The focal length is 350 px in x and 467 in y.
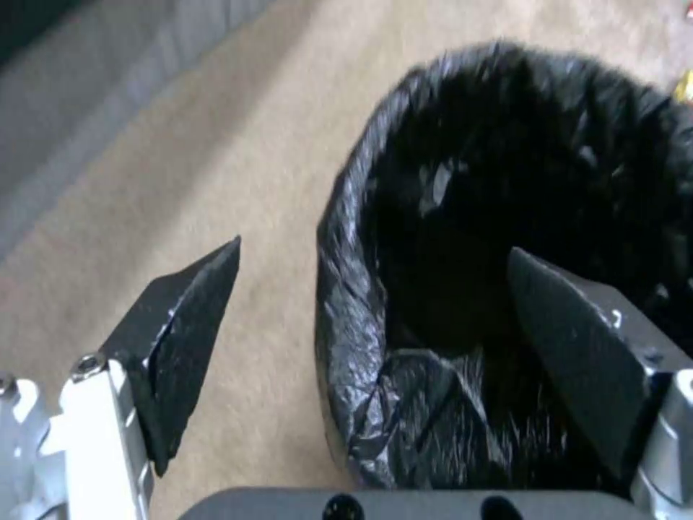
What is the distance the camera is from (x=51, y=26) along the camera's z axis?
1.061 ft

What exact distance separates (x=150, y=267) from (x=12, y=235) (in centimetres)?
14.4

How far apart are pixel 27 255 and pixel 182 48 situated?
28.7cm

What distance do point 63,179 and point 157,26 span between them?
189mm

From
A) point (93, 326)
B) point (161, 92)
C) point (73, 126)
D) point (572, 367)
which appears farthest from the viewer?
point (161, 92)

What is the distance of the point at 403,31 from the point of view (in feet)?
2.171

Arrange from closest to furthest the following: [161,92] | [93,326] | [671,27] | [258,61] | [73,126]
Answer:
[93,326] < [73,126] < [161,92] < [258,61] < [671,27]

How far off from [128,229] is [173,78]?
0.664ft

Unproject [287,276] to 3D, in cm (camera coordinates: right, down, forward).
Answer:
(-7.2, 1.8, 42.9)

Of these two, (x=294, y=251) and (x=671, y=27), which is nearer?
(x=294, y=251)

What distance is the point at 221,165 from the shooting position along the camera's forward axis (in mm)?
484

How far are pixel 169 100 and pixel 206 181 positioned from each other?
0.427 ft

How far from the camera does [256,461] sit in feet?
1.147

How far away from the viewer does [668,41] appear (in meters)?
0.752

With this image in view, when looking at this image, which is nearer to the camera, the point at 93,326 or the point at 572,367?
the point at 572,367

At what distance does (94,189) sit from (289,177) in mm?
243

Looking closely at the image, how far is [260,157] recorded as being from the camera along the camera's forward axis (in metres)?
0.498

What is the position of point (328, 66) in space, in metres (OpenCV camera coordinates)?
(-0.032, -0.243, 0.598)

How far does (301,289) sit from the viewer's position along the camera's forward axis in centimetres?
42.5

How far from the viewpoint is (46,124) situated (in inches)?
15.15

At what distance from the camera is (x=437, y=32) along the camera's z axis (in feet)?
2.211

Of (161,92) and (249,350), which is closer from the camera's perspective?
(249,350)

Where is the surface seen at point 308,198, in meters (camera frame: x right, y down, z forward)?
(-0.052, -0.061, 0.480)
